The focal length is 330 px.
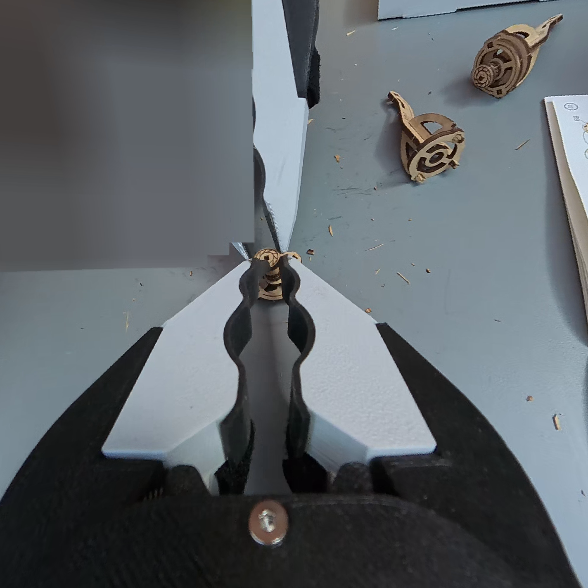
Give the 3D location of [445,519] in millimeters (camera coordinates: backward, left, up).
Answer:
(-52, -23, -34)

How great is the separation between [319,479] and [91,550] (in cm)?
10.6

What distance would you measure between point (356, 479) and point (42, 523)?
5.2 centimetres

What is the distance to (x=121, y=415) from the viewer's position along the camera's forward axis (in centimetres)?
6.9

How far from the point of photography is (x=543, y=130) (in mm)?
197

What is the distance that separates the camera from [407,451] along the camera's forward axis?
0.07 meters

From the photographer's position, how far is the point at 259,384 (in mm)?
156

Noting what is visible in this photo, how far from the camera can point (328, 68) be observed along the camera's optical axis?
25.3 centimetres

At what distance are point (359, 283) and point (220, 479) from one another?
0.362ft

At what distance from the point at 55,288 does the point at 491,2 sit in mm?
362

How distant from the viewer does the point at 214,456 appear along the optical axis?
70 mm

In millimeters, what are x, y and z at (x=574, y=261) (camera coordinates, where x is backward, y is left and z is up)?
(-161, -128, 15)

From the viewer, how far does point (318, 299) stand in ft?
0.35

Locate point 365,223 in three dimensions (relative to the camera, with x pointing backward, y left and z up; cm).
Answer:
(-18.7, -3.9, 3.9)

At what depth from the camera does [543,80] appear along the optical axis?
0.21 meters

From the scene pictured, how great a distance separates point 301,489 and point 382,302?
9.0cm

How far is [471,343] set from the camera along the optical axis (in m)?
0.15
